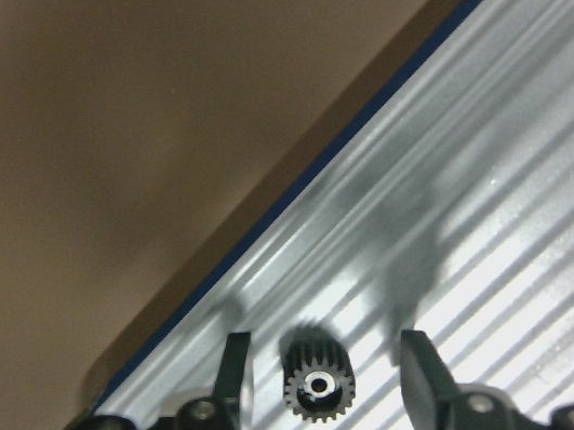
Q: Can you tell how far the small black bearing gear at (x=319, y=376) is from the camera? No need to be exact. Write numbers in words.
A: one hundred fifty millimetres
Q: Does the width of the small black bearing gear at (x=319, y=376) exceed 40 millimetres?
A: no
